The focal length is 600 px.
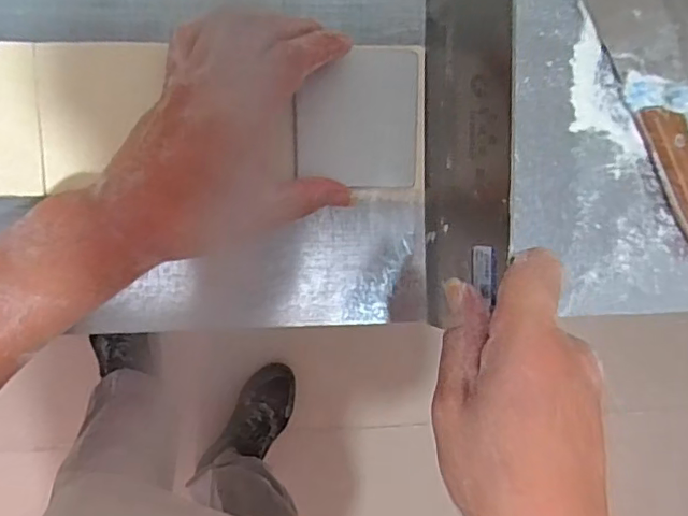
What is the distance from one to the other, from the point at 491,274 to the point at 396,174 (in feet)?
0.343

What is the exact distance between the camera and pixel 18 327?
0.899ft

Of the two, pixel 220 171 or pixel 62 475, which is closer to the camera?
pixel 220 171

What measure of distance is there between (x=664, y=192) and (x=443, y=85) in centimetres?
19.5

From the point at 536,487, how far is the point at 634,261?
250 mm

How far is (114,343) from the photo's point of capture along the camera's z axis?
1.093m

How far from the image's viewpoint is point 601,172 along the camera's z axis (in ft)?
1.424

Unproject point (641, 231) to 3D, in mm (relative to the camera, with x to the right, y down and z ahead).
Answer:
(212, -19, 445)

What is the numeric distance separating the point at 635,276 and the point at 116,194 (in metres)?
0.360

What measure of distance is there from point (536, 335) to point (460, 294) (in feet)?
0.198

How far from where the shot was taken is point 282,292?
40.4cm

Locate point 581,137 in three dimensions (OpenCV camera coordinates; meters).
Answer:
(0.164, -0.084, 0.429)

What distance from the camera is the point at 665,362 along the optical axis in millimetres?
1680

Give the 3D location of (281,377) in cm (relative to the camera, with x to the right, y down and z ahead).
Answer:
(-12.7, 24.1, 120.6)

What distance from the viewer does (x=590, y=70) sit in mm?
421

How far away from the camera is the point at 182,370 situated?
115.7 cm

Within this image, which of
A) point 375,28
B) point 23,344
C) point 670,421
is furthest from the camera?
point 670,421

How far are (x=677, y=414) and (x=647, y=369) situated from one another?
0.443ft

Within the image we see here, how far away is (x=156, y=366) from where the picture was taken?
1118mm

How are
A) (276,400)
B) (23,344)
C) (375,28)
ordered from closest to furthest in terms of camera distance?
(23,344)
(375,28)
(276,400)

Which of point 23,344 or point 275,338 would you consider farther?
point 275,338

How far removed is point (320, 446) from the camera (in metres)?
1.353

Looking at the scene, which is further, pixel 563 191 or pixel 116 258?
pixel 563 191
